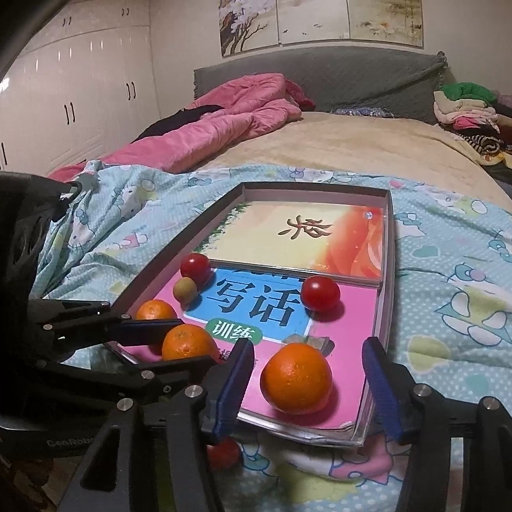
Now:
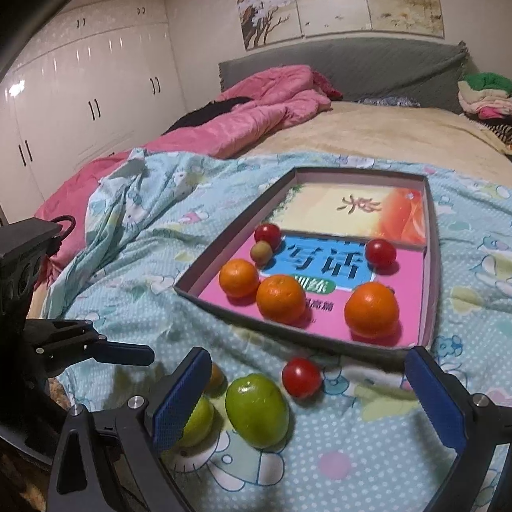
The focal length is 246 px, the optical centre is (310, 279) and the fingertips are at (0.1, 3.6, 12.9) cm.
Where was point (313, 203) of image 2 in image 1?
[255, 226]
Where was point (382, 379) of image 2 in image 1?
[306, 464]
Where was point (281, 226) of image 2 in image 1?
[211, 257]
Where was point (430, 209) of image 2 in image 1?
[390, 232]
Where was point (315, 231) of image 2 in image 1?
[249, 262]
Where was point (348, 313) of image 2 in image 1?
[263, 383]
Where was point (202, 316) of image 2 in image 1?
[116, 365]
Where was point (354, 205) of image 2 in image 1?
[299, 228]
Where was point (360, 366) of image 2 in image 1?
[280, 447]
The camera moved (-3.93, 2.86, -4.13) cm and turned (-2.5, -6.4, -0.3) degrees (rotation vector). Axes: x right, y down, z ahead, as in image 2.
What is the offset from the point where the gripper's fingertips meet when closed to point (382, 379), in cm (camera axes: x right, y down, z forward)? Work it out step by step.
In image 1: (306, 464)
Lens distortion: too large to triangulate
Depth: about 15.2 cm
Right of the camera: about 4.9 cm
Down from the camera: about 6.8 cm
From the fingertips = (right, down, depth) - fingertips = (4.9, 6.8, 15.2) - (0.1, 3.6, 12.9) = (4.8, 3.2, 2.3) cm
Between the fingers? no
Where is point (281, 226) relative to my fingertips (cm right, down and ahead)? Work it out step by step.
In image 1: (211, 257)
Lens distortion: too large to triangulate
Depth: about 29.9 cm
Right of the camera = (x - centre x) * depth / focal length = (281 - 310) * 29.9 / 246 = -3.5 cm
Down from the camera = (y - centre y) * depth / focal length = (226 - 279) * 29.9 / 246 = -6.4 cm
From the fingertips = (right, down, depth) - fingertips = (-3.5, -6.4, 29.9) - (0.1, 3.6, 12.9) = (-3.6, -10.0, 17.0) cm
Between the fingers? no
